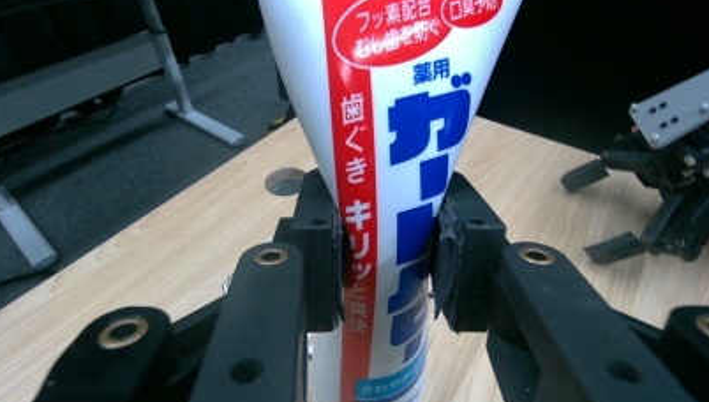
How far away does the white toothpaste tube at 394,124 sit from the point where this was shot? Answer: 0.077 metres
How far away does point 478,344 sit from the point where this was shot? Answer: 0.294 metres
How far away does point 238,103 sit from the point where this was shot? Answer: 1.880 metres
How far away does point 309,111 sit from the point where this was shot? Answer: 0.077 metres
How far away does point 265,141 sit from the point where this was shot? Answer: 0.502 metres
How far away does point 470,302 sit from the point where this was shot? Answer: 0.085 metres
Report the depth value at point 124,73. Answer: 1.498 metres
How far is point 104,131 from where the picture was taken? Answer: 1.710 metres
